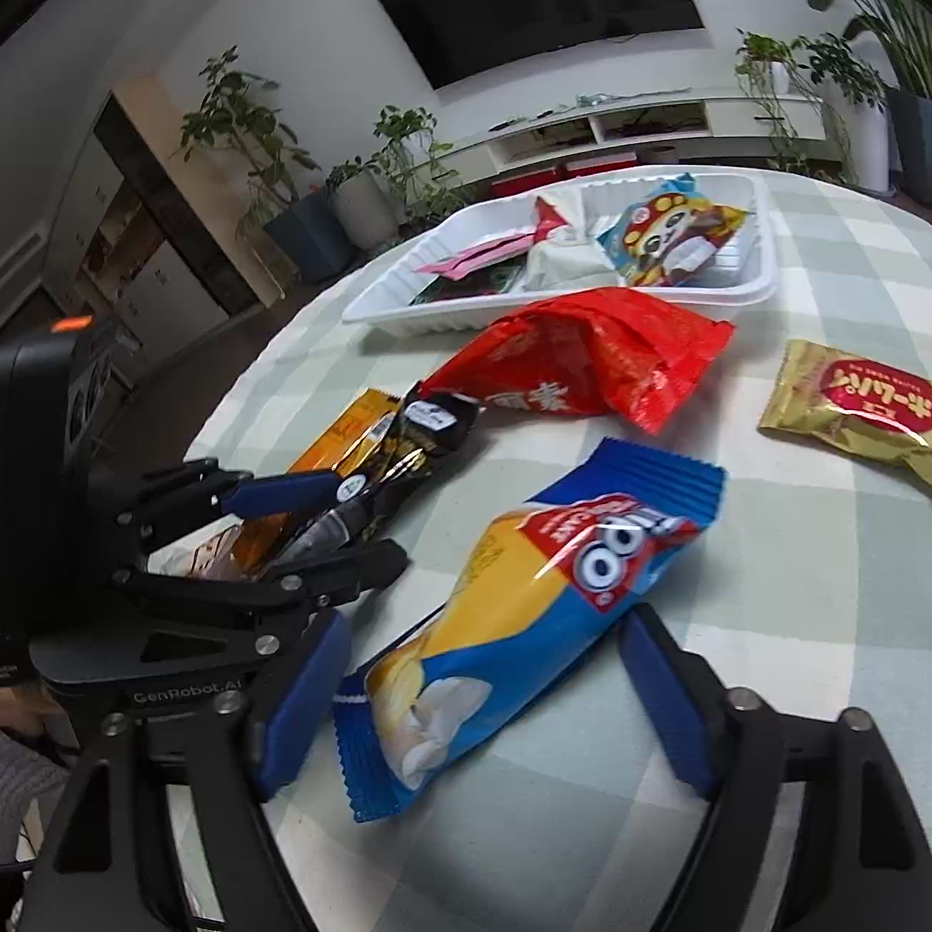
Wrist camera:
How broad is the blue-yellow packet seen at x=562, y=564? Reply in plain English.
Answer:
That'd be about 37 mm.
Find the distance between the red crinkly snack bag seen at x=598, y=350 and the blue-yellow packet seen at x=562, y=564. Reply in plain English.
Answer:
My estimate is 76 mm.
Between the blue-yellow packet seen at x=562, y=564 and the red crinkly snack bag seen at x=598, y=350, which is at greater depth? Reply in plain English.
Answer:
The red crinkly snack bag is further.
